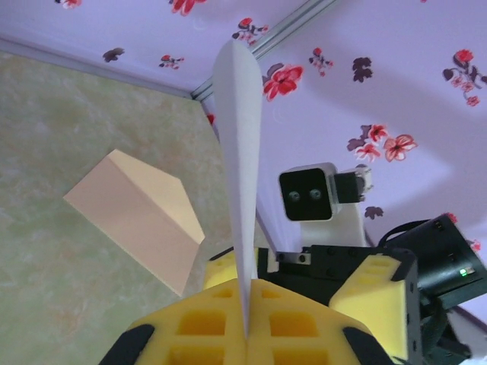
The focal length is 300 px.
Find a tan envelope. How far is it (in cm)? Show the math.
Pixel: (136, 217)
Opposite edges: (95, 167), (197, 253)
Span in pixels = sqrt((197 - 95)^2 + (253 - 167)^2) = 133 px
Real span ≈ 22.1 cm
Depth = focal length * real span / span in pixels = 300 * 22.1 / 133 = 49.8 cm
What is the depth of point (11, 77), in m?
0.391
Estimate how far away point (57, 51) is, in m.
0.483
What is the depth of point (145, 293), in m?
0.407
